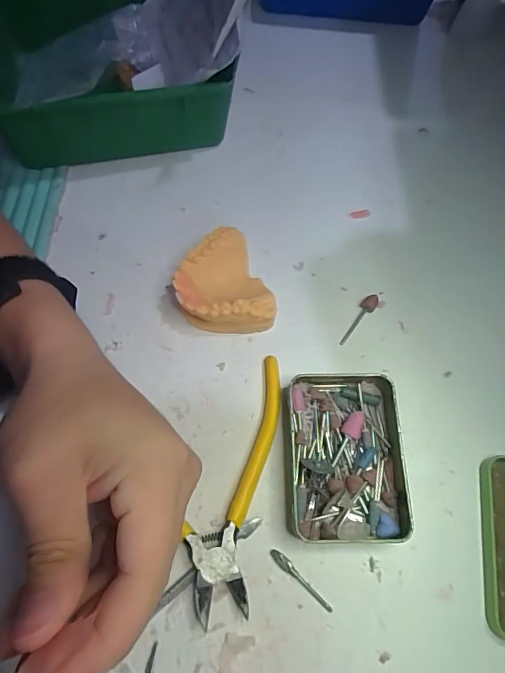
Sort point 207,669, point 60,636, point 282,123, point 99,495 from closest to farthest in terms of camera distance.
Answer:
point 60,636 < point 99,495 < point 207,669 < point 282,123

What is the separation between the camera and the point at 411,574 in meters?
0.24

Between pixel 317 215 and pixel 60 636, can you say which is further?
pixel 317 215

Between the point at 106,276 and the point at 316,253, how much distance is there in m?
0.16

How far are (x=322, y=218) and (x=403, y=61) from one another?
8.28 inches

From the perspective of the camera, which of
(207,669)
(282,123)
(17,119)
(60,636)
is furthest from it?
(282,123)

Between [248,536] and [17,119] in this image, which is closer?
[248,536]

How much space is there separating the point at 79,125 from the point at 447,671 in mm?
411

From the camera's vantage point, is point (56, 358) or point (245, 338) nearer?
point (56, 358)

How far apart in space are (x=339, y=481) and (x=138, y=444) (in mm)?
135

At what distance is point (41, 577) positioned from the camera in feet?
0.49

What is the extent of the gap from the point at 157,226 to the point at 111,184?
5.7cm

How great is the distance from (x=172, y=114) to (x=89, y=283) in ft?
0.45

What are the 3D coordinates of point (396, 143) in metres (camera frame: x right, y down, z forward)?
(0.124, -0.167, 0.369)

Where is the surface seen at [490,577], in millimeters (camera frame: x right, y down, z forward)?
(138, 139, 246)

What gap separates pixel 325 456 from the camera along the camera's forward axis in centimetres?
26.1

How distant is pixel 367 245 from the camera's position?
330mm

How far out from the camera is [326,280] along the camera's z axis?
31.6 cm

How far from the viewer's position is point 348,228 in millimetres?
333

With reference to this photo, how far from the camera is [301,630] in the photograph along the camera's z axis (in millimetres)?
234

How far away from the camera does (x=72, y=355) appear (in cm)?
19.4

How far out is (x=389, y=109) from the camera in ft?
1.26

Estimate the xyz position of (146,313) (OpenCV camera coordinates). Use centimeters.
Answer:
(-7.5, -1.7, 30.1)
